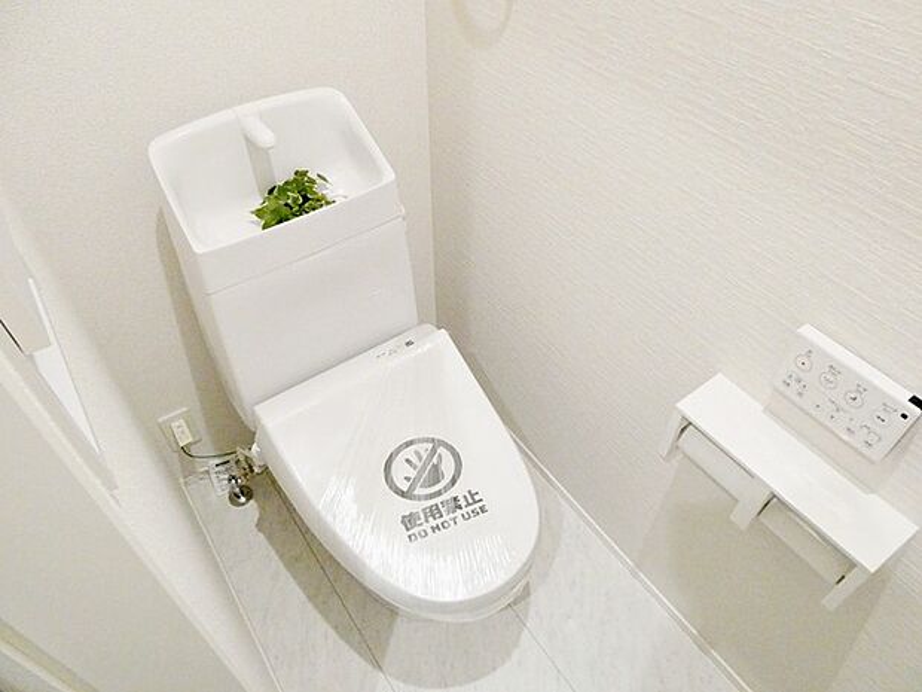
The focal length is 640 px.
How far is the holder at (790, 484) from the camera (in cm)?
93.6
